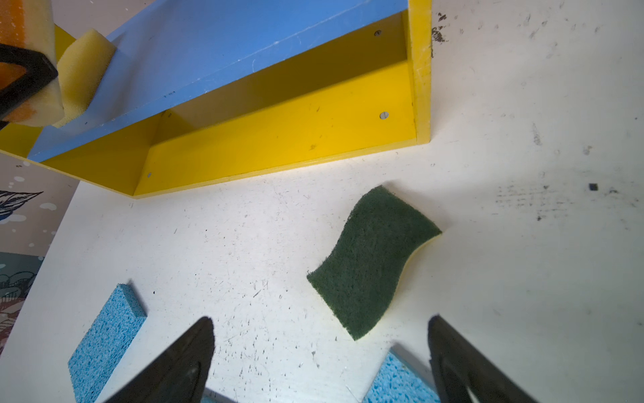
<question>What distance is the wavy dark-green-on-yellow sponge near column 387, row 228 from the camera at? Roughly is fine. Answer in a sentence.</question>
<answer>The depth of the wavy dark-green-on-yellow sponge near column 387, row 228 is 20 cm.</answer>
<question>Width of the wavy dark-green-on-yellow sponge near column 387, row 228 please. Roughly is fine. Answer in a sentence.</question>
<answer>The wavy dark-green-on-yellow sponge near column 387, row 228 is approximately 6 cm in width.</answer>
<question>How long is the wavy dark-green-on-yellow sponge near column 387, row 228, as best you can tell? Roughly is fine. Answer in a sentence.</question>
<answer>The object referred to as the wavy dark-green-on-yellow sponge near column 387, row 228 is roughly 11 cm long.</answer>
